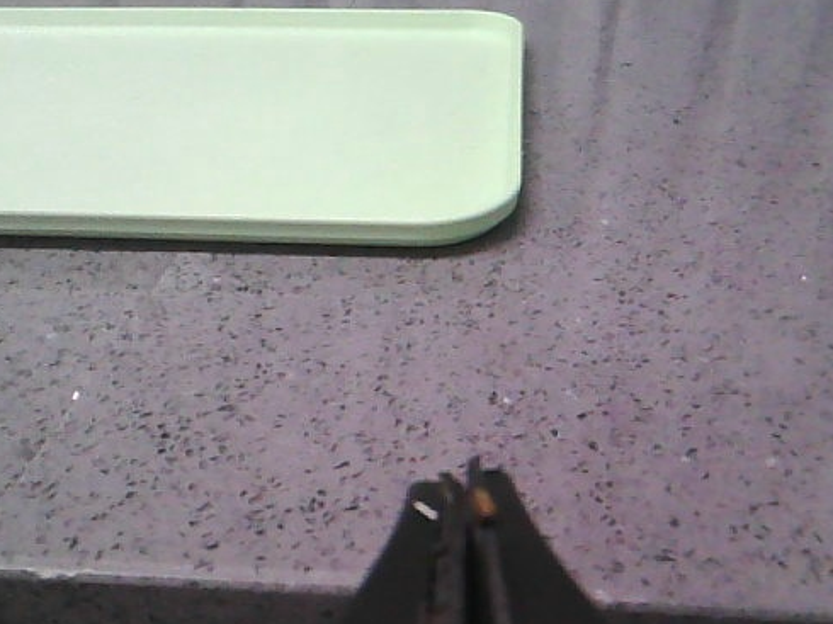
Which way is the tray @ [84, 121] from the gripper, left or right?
left
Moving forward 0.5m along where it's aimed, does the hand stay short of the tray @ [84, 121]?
no
